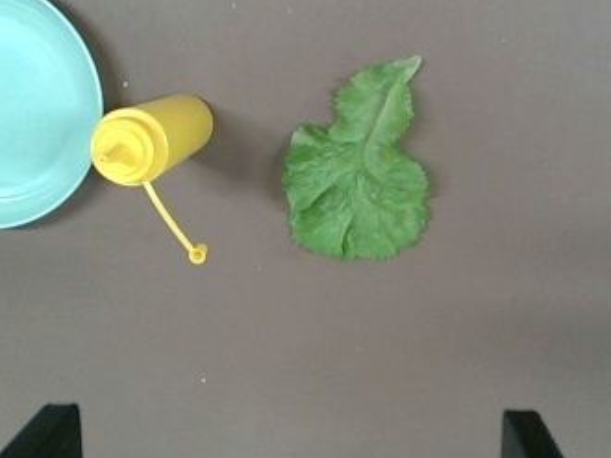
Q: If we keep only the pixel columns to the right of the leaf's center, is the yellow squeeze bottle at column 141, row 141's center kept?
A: no
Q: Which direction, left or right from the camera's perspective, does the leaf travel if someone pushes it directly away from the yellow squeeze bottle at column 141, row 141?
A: right
